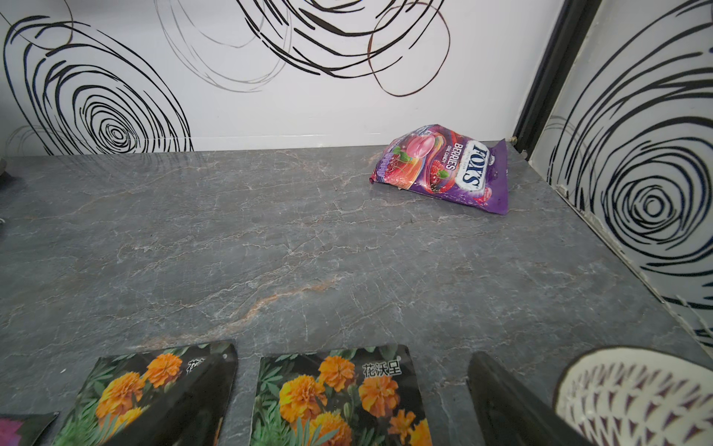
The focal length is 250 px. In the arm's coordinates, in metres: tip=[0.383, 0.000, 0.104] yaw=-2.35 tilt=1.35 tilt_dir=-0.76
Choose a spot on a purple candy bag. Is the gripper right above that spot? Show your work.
Purple candy bag: pixel (444, 165)
Where the gripper would land: (359, 435)
Offset right in the image ≈ 0.116 m
Offset up in the image ≈ 0.251 m
Image right, in the arm's axes = (cos(yaw), sin(yaw)) = (cos(-2.35), sin(-2.35)) = (-0.703, -0.711)
Image up, in the arm's axes = (-sin(yaw), cos(yaw)) = (0.711, -0.703)
Move = offset right · image right + offset up · image up = 0.116 · (-0.703, -0.711) + 0.251 · (0.711, -0.703) = (0.097, -0.259) m
Target = tip + move = (0.383, 0.000) + (0.097, -0.259) = (0.480, -0.259) m
Distance to move = √(0.097² + (-0.259)²) = 0.277 m
Lined up (within 0.02 m)? 0.277 ≥ 0.02, so no
